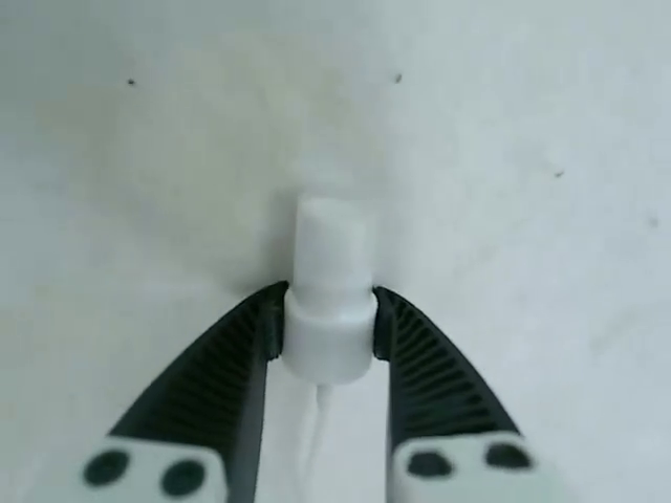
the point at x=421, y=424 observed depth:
8.7 cm
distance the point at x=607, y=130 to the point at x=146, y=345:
13.7 cm
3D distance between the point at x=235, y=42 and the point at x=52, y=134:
5.0 cm
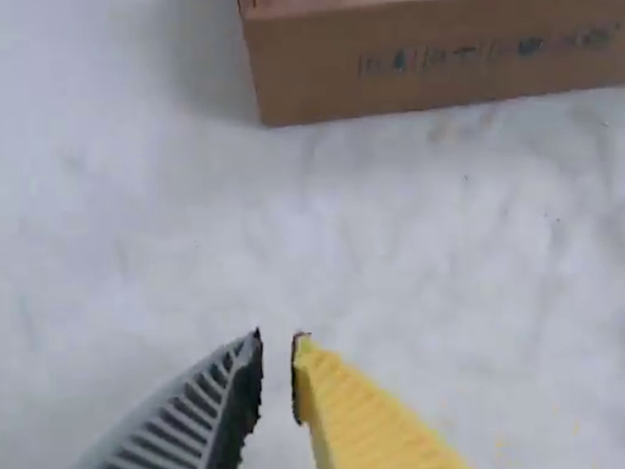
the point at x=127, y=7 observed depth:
23.6 cm
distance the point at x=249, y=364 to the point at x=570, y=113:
16.0 cm
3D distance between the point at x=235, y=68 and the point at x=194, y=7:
3.9 cm
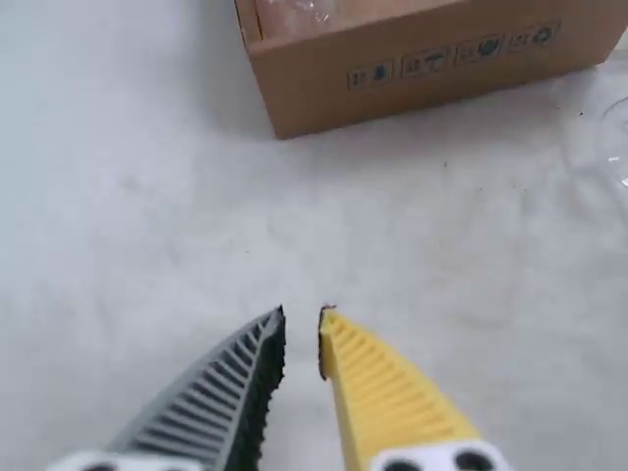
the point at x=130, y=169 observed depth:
20.8 cm
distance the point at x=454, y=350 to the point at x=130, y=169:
16.2 cm
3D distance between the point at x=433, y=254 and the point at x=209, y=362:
10.4 cm
